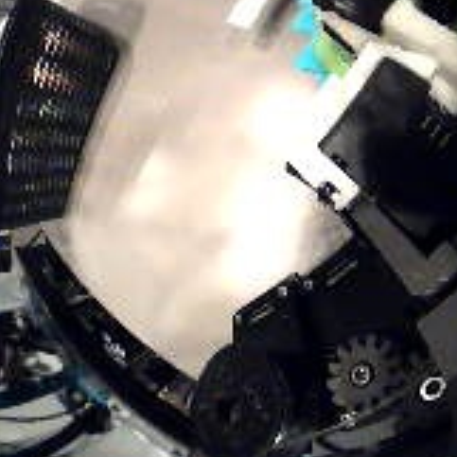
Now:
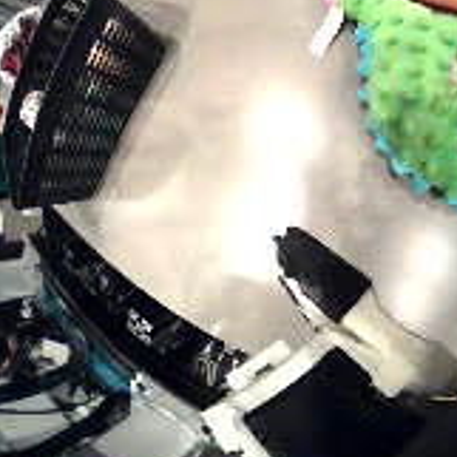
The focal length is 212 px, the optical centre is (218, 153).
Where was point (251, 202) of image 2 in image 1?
[205, 244]
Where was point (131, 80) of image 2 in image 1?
[86, 91]
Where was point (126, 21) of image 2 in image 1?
[66, 29]
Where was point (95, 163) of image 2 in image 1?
[57, 183]
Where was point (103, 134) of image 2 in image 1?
[62, 152]
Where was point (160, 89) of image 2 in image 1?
[115, 95]
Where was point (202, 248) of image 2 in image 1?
[160, 286]
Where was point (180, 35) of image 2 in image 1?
[133, 35]
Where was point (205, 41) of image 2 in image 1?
[159, 41]
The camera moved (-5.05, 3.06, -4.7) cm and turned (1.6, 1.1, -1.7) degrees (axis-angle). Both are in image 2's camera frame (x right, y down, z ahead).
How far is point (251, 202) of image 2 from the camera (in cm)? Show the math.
In image 1: (205, 244)
Lens distortion: too large to triangulate
Estimated depth ≈ 21.6 cm
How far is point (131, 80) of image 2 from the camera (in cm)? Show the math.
In image 1: (86, 91)
Lens distortion: too large to triangulate
Estimated depth ≈ 28.6 cm
